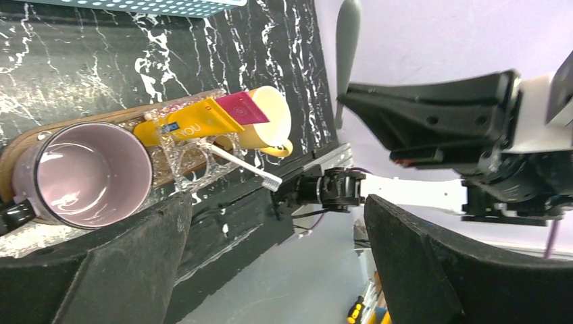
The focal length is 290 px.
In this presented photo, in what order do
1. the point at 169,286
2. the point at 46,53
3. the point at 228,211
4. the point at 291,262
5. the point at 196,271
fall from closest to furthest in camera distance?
the point at 169,286 → the point at 46,53 → the point at 196,271 → the point at 228,211 → the point at 291,262

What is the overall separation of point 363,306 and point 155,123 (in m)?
0.841

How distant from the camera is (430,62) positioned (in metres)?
0.695

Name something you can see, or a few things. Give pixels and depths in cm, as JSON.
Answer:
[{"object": "lilac cup", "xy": [88, 175], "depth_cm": 29.7}]

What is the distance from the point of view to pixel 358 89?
0.256m

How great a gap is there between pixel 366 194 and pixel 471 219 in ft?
0.628

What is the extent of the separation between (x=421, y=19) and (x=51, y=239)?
80.6 centimetres

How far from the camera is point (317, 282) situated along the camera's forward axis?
714 millimetres

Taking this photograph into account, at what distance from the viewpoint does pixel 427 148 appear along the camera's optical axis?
0.252m

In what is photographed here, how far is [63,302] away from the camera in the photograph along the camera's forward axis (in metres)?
0.063

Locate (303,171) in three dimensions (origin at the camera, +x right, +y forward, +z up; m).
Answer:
(0.052, 0.682, -0.016)

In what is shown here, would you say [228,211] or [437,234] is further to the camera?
[228,211]

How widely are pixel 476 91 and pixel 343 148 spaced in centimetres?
63.8

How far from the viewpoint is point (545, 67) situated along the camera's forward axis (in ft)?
1.922

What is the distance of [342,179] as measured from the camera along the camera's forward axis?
22.05 inches

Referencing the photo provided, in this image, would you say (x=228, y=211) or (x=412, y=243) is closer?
(x=412, y=243)

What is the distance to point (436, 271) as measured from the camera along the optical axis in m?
0.081

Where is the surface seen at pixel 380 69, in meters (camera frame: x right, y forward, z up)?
(0.260, 0.765, 0.250)
